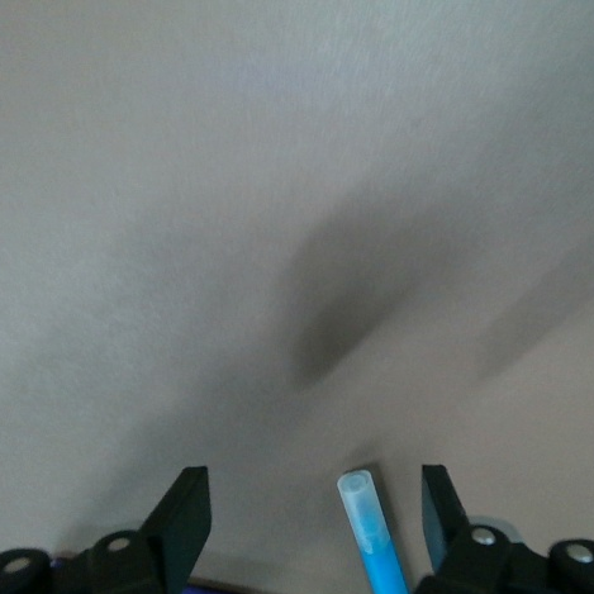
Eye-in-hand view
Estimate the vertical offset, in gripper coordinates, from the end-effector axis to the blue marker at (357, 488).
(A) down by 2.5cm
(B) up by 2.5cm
(A) down by 2.5cm
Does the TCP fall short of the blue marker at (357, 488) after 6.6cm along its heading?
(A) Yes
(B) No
(B) No
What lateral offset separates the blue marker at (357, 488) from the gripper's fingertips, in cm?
Right by 1.6cm.
